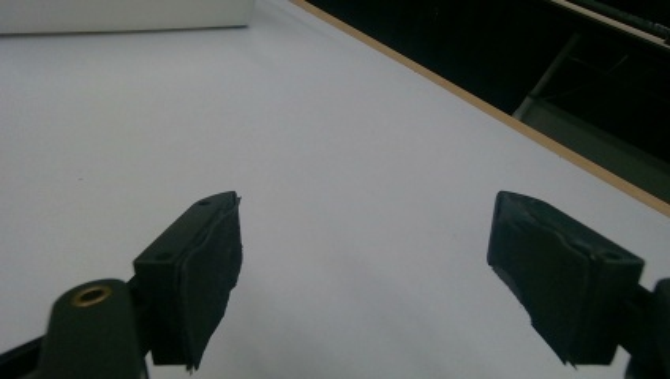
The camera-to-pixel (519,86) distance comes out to 1.7 meters.
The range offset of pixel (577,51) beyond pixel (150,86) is 1.1 meters.
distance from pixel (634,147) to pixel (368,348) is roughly 1.8 meters
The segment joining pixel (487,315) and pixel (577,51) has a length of 1.6 meters.
